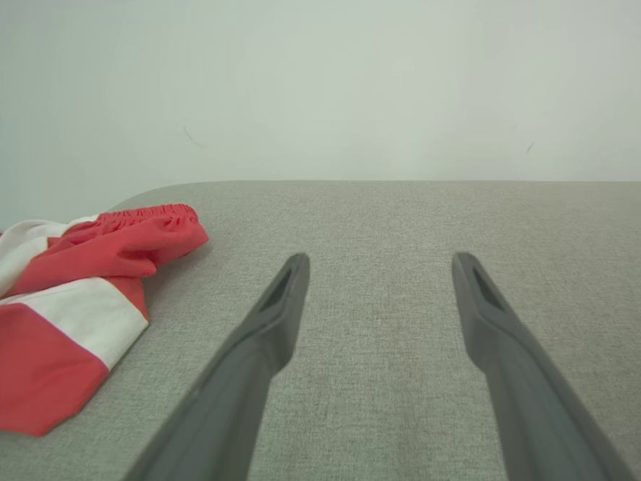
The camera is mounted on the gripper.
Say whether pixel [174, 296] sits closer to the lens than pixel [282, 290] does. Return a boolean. False
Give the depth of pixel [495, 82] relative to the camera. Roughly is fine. About 52 cm from the camera.
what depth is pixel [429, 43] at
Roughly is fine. 51 cm, roughly.
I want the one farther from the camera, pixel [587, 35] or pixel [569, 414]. Probably pixel [587, 35].
